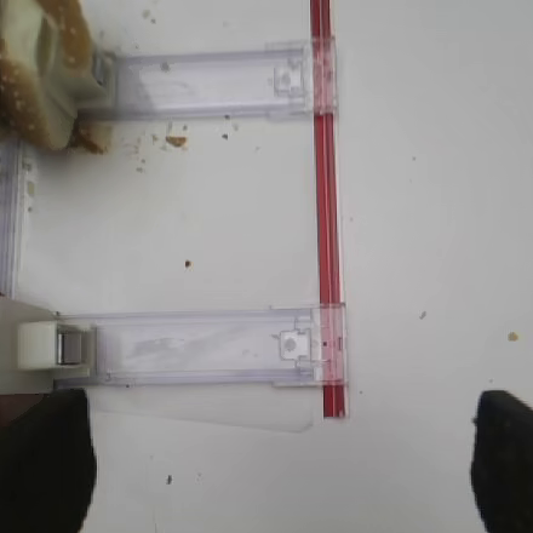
**Question:** I want to know the distance between the gripper fingertips and the red strip. Answer in cm. Return JSON.
**Answer:** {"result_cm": 18.3}

